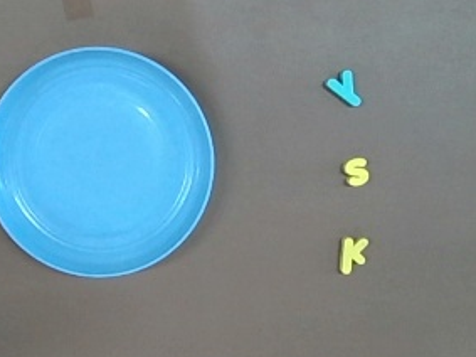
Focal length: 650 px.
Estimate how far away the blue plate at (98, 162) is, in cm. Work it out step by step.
True size ≈ 19.7 cm
Opposite edges: (99, 47), (99, 277)
Size in the image = 277 - 47 = 230 px
Distance = focal length * true size / size in the image = 650 * 19.7 / 230 = 55.7 cm
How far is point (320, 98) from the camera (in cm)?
57.5
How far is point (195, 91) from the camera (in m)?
0.573
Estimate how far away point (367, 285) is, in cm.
59.1
